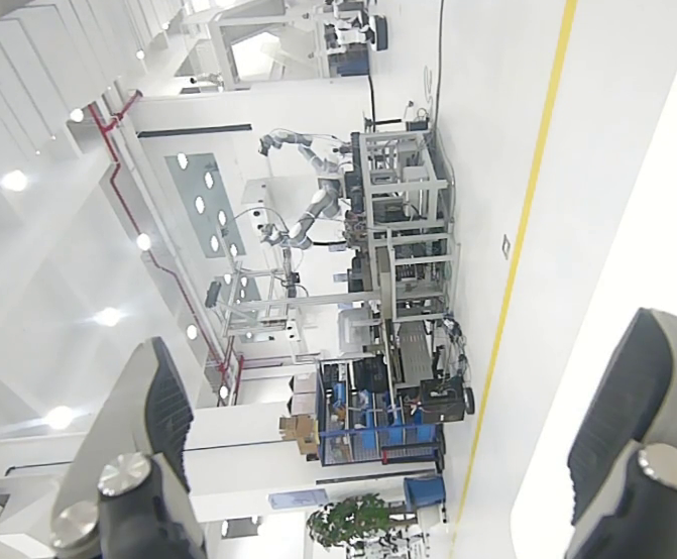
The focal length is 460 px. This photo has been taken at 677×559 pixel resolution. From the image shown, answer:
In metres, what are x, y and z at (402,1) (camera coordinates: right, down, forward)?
(0.766, -3.149, 5.291)

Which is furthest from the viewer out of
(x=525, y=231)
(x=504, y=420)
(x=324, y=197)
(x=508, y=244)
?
(x=324, y=197)

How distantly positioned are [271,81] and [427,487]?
583.1cm

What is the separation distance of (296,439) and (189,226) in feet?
11.447

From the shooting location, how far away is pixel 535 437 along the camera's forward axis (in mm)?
2471

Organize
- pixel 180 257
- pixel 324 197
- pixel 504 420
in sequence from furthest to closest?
pixel 180 257
pixel 324 197
pixel 504 420

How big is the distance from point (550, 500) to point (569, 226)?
5.409ft

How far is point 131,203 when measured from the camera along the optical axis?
20.694ft

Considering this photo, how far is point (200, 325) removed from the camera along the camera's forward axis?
7196 mm

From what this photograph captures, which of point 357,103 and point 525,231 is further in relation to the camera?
point 357,103

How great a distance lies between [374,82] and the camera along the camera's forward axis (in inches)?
255.92

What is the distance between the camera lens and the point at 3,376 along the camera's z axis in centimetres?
440.5

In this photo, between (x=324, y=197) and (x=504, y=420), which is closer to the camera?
(x=504, y=420)

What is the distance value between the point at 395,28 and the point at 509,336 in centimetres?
469.8

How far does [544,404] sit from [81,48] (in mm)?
5017

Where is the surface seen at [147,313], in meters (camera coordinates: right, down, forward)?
(-2.500, 0.486, 6.286)

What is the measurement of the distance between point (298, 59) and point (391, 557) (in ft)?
22.975

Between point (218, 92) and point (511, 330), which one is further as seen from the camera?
point (218, 92)

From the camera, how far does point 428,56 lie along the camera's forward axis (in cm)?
434.7

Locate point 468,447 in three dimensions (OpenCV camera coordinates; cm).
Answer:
(127.1, 163.1, 411.5)

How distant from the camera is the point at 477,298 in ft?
11.497

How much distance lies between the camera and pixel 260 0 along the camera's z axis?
6.165m

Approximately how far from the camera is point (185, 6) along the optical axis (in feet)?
21.325
